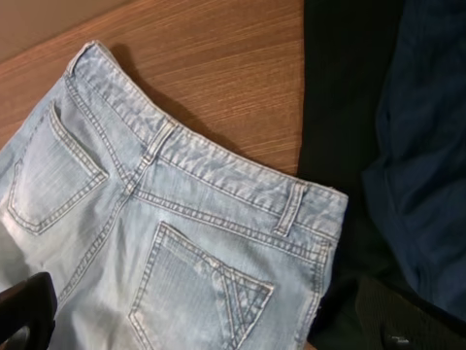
For the fingers to line up with the black garment at (x=350, y=25), the hand should shift 122 mm to the right.
Ignoring sideways offset, the waistband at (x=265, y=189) is ahead of the fingertips along the gripper's axis by 194 mm.
The forward offset of the black garment at (x=350, y=25) from the gripper's fingertips along the approach axis is 241 mm.
With respect to the gripper tips, the lateral displacement of the waistband is 48 mm to the right.
Relative to where the jaws point in the wrist view, the black garment at (x=350, y=25) is 76 mm up.
